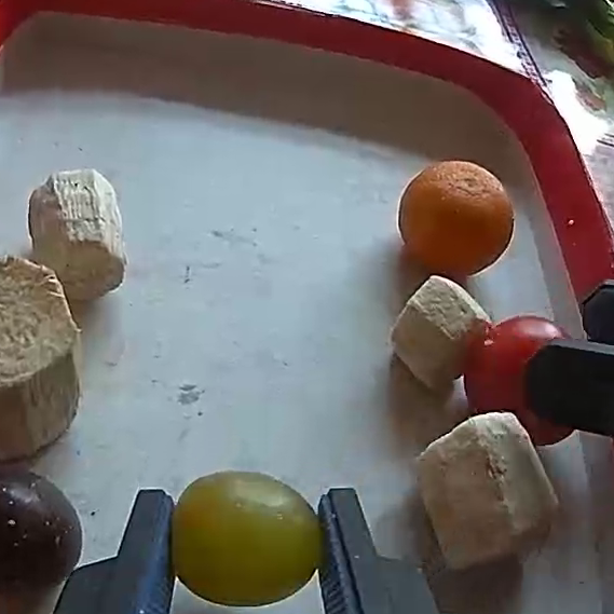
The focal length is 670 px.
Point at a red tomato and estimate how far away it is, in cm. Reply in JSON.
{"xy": [499, 360], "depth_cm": 15.2}
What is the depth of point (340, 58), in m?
0.231
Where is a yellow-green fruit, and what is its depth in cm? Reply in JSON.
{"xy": [245, 539], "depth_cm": 10.7}
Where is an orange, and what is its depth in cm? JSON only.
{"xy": [455, 217], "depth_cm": 17.6}
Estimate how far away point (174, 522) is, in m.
0.112
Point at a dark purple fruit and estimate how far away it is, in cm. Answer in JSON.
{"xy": [10, 530], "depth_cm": 11.0}
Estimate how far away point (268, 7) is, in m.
0.218
